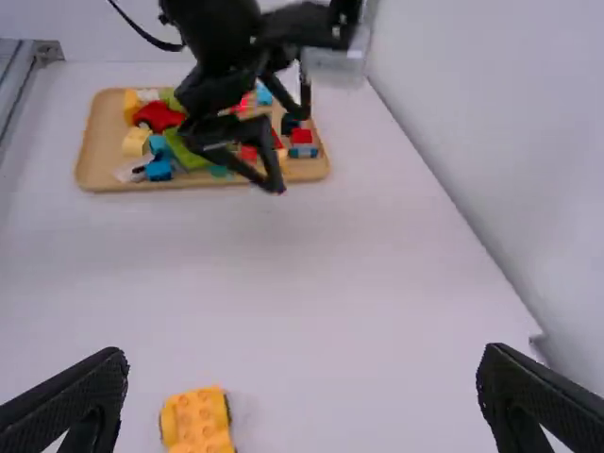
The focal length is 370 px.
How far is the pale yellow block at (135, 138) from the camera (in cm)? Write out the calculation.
Real size ≈ 4.7 cm
Edge pixels: (130, 156), (139, 128)
Apparent size = √((139 - 130)² + (156 - 128)²) = 29 px
Distance from the camera = focal length × real size / apparent size = 370 × 4.7 / 29 = 60.0 cm
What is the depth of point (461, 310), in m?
0.466
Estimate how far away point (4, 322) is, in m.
0.382
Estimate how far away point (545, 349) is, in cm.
45.1
